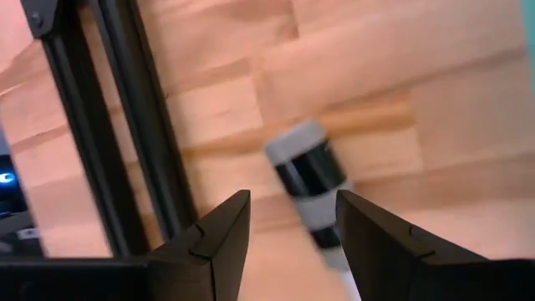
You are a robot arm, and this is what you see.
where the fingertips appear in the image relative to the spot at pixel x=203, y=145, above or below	below
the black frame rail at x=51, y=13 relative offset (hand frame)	15.5 cm to the left / 8.1 cm up / 10.1 cm forward
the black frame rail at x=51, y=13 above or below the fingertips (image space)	above
